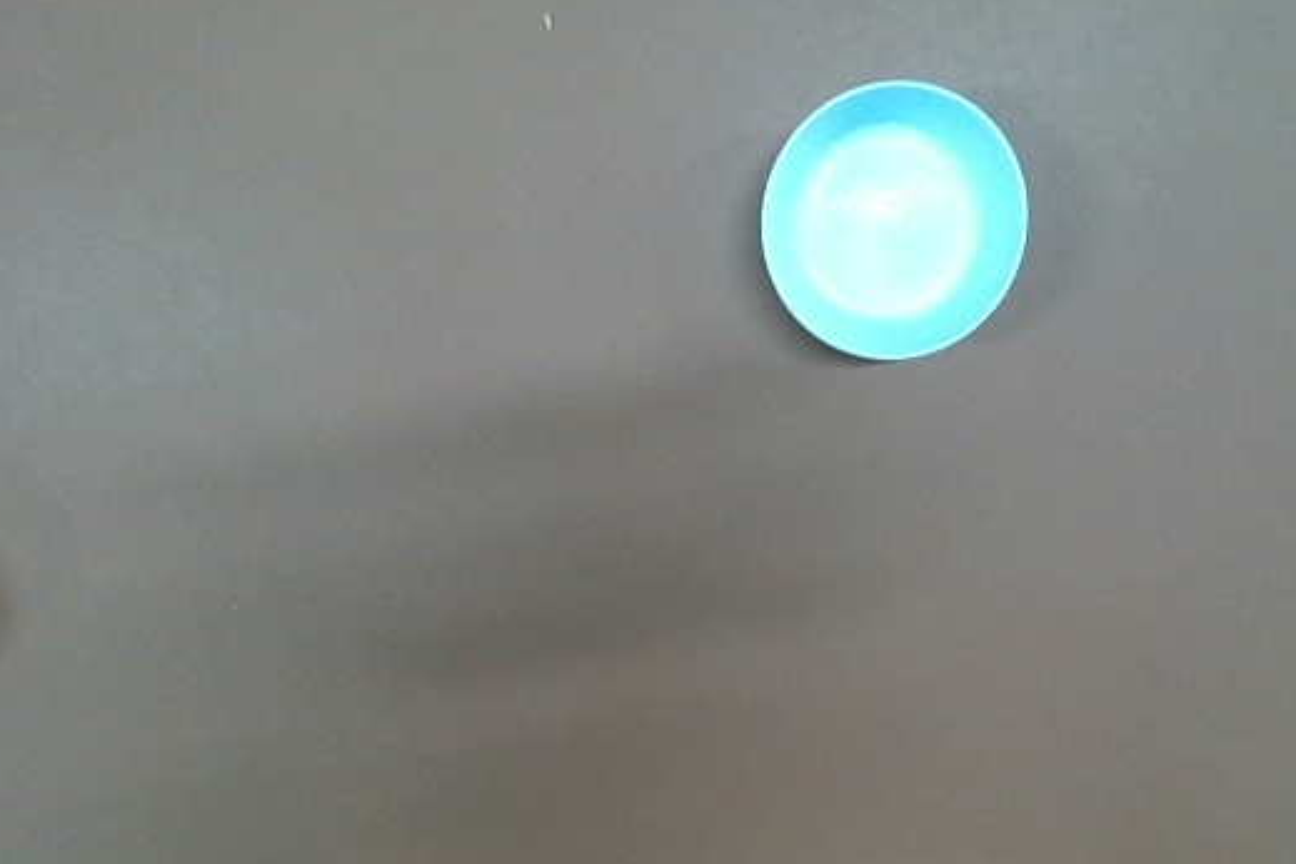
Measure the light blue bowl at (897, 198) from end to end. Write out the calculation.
Physical span ≈ 12.4 cm
Edge pixels: (895, 81), (895, 358)
Apparent span = 358 - 81 = 277 px
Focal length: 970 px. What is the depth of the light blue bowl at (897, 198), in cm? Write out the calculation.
Depth = focal length * physical span / apparent span = 970 * 12.4 / 277 = 43.4 cm
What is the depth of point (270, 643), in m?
0.549
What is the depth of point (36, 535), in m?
0.534
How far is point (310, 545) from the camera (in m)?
0.530
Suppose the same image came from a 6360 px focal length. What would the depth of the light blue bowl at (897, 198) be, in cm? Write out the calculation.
Depth = focal length * physical span / apparent span = 6360 * 12.4 / 277 = 284.7 cm
